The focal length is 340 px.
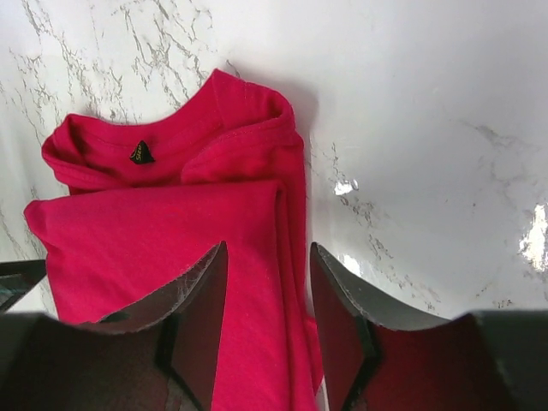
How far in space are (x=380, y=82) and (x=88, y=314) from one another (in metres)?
0.26

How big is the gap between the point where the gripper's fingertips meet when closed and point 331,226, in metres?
0.03

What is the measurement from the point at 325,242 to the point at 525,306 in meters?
0.08

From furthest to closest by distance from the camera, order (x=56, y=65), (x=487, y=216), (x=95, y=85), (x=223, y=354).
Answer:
(x=56, y=65) > (x=95, y=85) > (x=223, y=354) > (x=487, y=216)

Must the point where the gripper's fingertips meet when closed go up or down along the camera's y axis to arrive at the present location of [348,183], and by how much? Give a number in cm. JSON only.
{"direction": "up", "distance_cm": 3.1}

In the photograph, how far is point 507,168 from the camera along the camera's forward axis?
11.8 centimetres

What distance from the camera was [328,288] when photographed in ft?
0.33

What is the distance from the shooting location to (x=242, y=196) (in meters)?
0.16

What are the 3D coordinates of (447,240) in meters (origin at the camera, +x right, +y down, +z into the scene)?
(0.070, 0.014, 0.134)

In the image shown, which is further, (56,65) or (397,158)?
(56,65)

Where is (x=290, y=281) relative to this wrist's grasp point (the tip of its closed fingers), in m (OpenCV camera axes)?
(0.011, 0.016, 0.015)

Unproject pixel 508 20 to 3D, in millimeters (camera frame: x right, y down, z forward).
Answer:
(78, -62, 110)

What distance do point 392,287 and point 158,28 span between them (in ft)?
0.62

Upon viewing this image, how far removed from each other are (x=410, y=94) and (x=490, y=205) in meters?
0.05

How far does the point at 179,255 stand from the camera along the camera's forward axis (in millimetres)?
191

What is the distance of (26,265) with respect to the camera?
0.954ft

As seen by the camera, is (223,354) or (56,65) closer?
(223,354)

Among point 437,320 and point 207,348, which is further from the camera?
point 207,348

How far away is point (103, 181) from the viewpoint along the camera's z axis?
0.23 m

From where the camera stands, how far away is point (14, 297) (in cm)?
24.1

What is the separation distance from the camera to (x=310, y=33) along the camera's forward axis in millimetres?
146

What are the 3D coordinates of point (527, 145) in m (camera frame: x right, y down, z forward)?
(0.088, -0.021, 0.114)

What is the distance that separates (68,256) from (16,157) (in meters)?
0.16

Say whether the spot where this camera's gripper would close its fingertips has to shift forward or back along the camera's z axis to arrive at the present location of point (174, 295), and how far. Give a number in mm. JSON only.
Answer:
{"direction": "back", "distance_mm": 59}

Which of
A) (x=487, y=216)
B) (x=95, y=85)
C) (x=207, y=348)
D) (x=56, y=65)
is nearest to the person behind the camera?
(x=207, y=348)

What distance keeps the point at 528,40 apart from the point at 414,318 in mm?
102

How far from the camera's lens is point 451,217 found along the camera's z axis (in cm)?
13.1
